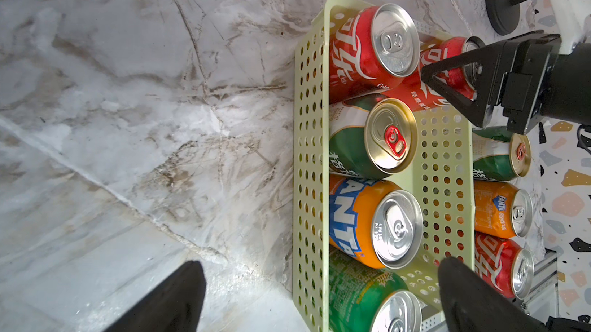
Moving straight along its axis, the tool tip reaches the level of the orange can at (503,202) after 15.6 cm.
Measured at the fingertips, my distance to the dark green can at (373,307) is 11.0 cm.
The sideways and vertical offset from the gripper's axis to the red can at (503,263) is 21.3 cm to the right and 16.5 cm down.
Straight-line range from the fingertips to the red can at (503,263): 29.7 cm.
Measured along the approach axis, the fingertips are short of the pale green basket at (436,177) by 20.6 cm.
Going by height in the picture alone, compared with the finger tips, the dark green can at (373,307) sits lower.
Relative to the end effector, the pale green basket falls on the right.
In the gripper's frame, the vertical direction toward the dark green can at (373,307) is down.
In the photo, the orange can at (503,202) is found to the right of the gripper.
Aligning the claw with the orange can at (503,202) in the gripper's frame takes 21.3 cm to the right and 10.5 cm down.
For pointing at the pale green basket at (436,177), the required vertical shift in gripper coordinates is down.
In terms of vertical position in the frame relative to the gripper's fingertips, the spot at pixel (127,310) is further down.
